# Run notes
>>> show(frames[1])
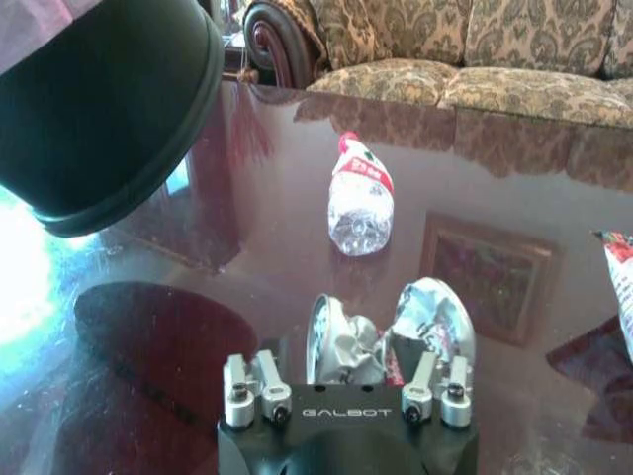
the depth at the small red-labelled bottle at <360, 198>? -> 34.7 cm
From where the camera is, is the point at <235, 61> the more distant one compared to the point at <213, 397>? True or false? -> true
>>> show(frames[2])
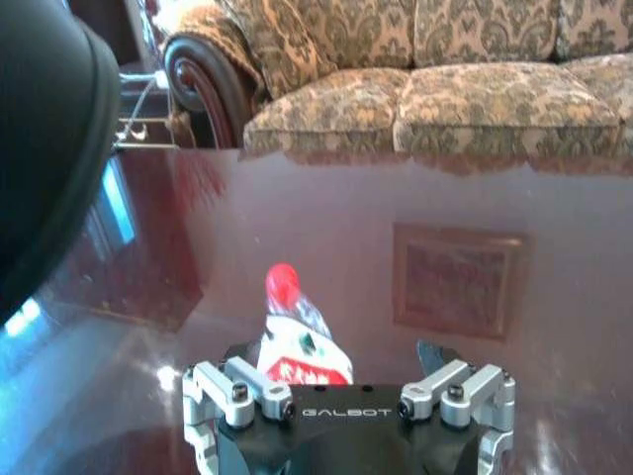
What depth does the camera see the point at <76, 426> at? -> 29.8 cm
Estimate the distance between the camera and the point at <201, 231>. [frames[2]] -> 53.3 cm
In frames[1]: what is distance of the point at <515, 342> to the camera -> 28.5 cm
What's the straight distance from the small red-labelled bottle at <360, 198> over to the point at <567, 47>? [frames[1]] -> 158.0 cm
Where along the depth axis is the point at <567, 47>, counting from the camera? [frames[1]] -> 138.8 cm
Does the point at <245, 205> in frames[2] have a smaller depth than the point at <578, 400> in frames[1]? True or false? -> false
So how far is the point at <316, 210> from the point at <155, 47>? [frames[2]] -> 194.4 cm
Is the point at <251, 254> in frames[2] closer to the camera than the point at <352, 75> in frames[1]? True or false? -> true
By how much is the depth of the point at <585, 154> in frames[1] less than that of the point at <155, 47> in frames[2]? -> 138.1 cm
